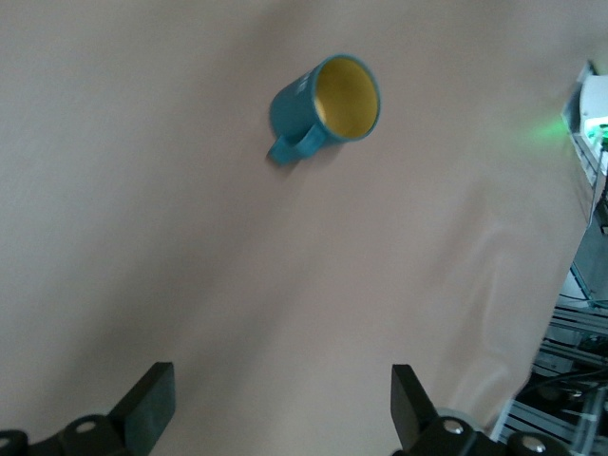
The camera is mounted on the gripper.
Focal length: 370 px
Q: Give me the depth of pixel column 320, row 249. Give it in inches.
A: 17.8 in
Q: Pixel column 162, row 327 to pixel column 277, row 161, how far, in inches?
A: 8.2 in
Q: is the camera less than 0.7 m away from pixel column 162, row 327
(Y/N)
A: Y
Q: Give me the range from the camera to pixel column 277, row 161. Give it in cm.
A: 41.0 cm
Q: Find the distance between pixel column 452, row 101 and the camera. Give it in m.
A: 0.573 m
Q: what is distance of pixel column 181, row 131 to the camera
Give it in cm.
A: 36.1 cm
